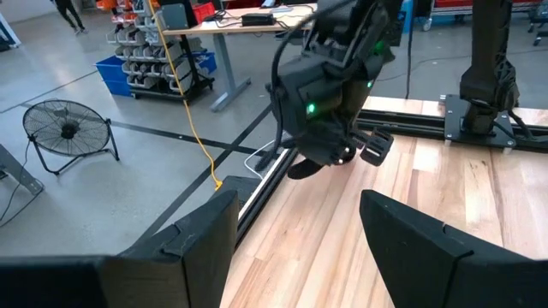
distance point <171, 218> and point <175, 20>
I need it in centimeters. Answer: 167.8 centimeters
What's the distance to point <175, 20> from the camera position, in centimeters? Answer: 233.4 centimeters
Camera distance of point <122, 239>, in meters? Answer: 1.631 meters
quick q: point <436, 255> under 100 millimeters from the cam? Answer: yes
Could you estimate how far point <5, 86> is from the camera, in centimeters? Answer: 387.5 centimeters
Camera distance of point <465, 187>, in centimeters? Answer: 51.1 centimeters
